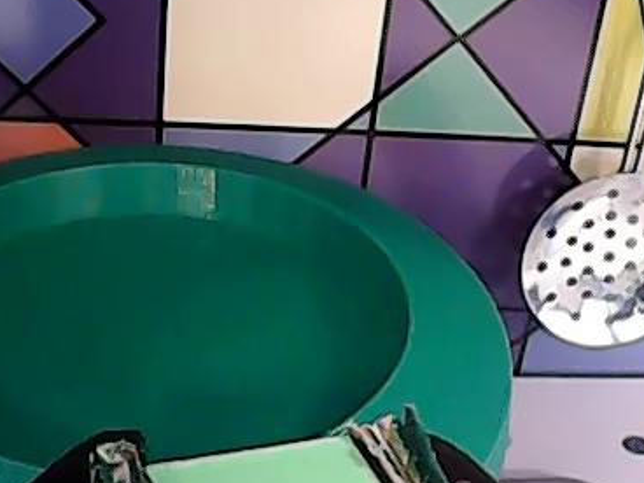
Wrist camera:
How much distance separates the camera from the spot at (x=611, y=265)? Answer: Roughly 0.339 meters.
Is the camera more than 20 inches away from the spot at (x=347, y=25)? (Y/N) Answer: N.
